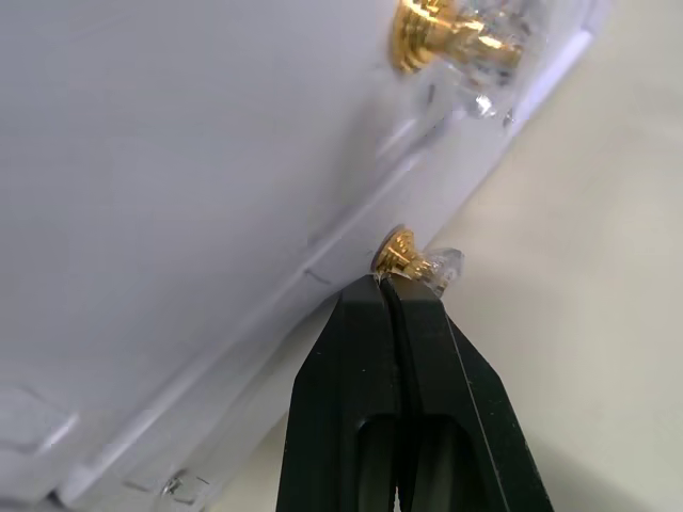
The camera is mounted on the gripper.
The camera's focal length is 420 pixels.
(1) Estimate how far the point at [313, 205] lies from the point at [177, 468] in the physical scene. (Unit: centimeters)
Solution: Roughly 5.6 cm in a straight line.
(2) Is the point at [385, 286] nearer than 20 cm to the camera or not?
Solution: yes
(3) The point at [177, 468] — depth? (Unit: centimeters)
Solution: Estimated at 7.7 cm.
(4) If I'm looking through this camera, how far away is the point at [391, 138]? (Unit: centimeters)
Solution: Roughly 7.1 cm.
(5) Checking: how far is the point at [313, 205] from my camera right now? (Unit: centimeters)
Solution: Around 6.4 cm.
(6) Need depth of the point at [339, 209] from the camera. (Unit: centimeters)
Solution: Roughly 7.0 cm.
